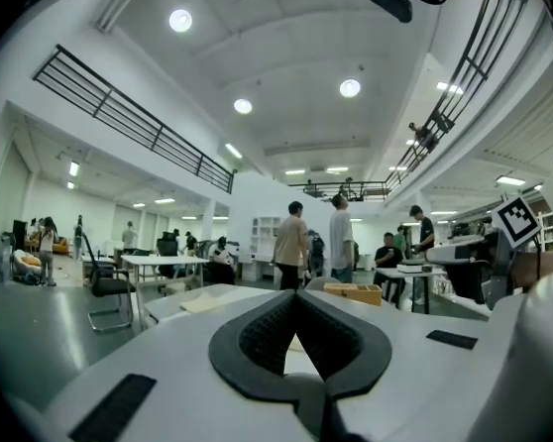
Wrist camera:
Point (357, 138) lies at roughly 5.92 m from the camera.
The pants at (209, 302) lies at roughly 0.71 m from the camera.
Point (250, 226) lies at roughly 4.86 m from the camera.
